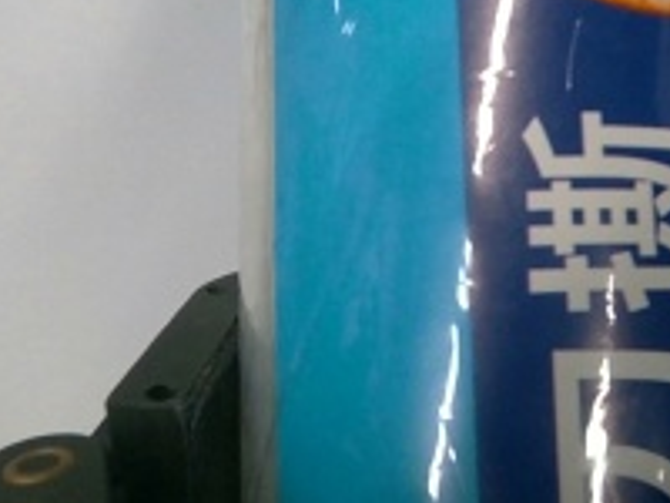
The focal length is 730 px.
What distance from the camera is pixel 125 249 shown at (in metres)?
0.186

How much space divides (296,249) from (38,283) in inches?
5.94

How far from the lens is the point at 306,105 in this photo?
0.062 meters

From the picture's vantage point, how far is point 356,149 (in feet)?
0.195

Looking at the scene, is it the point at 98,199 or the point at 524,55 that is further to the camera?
the point at 98,199

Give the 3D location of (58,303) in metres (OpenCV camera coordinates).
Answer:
(-0.069, 0.013, 0.191)

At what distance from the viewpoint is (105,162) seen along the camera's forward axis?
190 millimetres

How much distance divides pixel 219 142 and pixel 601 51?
0.133m

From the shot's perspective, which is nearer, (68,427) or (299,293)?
(299,293)

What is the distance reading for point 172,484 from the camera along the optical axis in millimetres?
70

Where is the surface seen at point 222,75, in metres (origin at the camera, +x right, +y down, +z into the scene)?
(-0.026, -0.042, 0.181)

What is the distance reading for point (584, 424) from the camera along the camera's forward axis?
0.052 m

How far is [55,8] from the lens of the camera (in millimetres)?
198

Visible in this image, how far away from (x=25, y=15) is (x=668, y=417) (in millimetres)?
196

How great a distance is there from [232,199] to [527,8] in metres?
0.128

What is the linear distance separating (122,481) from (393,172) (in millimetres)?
40

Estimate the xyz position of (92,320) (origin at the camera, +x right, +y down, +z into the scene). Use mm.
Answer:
(-60, 17, 188)

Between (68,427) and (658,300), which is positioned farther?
(68,427)

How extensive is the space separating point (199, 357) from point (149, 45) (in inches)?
5.16

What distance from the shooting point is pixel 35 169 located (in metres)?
0.196

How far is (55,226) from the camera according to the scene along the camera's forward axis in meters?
0.193
